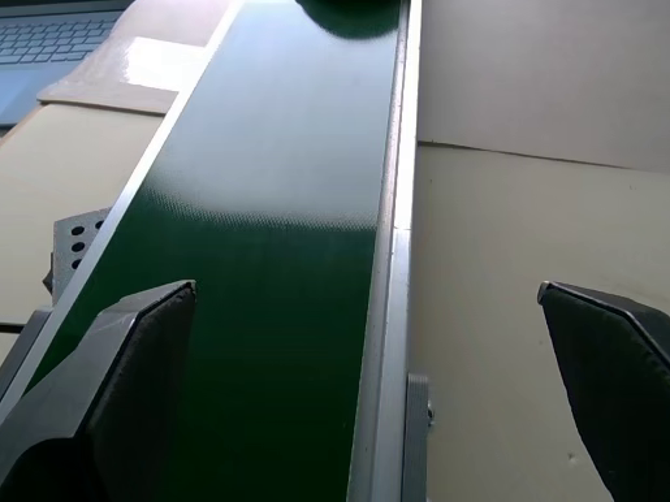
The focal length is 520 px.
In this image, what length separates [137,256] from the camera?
0.148 meters

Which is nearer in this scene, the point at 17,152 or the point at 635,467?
the point at 635,467

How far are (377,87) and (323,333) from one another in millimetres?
105

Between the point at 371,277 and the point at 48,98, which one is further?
the point at 48,98

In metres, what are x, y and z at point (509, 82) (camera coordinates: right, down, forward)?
(0.091, -0.088, 0.272)

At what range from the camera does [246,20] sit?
229mm

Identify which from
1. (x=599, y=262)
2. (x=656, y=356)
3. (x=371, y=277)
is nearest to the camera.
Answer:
(x=656, y=356)

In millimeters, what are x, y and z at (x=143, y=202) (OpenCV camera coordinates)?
(-60, -15, 162)

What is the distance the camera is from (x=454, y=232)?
8.12 inches

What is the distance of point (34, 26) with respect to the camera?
0.527 metres

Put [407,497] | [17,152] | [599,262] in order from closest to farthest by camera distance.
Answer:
[407,497] < [599,262] < [17,152]

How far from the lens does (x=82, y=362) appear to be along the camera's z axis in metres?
0.067

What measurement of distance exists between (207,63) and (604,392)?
190mm

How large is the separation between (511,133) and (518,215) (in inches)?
2.12

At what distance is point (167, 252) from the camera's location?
0.486 ft

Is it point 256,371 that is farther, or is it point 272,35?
point 272,35

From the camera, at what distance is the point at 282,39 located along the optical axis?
0.219m

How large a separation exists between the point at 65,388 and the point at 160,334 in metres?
0.020

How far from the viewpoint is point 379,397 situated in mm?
115

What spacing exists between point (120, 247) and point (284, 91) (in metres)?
0.086

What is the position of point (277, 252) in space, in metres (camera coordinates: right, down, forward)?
(-0.016, 0.001, 0.145)

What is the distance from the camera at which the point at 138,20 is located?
0.365 m

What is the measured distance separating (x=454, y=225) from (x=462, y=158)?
43 millimetres
